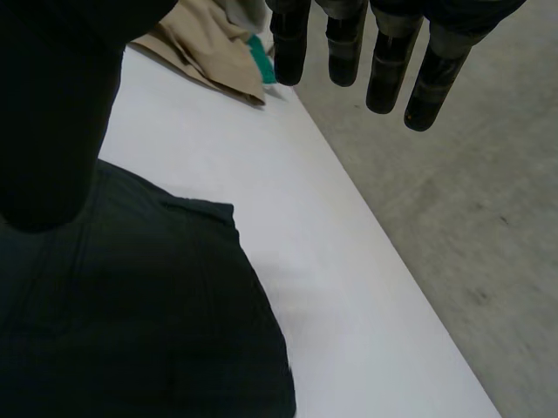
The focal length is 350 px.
Okay, the spot at <271, 259> versus the spot at <513, 128>: which one's closer to the camera? -> spot at <271, 259>
What's the camera's distance to the spot at <111, 281>? Give it in millimetres. -> 221
From the camera, how far is the spot at <233, 201>? Give it in millimetres. -> 372
Depth estimate for the spot at <373, 127>, please. Give it in millimetres. -> 693
What's the camera's distance to the spot at <161, 128>? Give it in millimetres. -> 376
What's the depth of the spot at <114, 210> in this frame? Give it in millimetres. -> 261
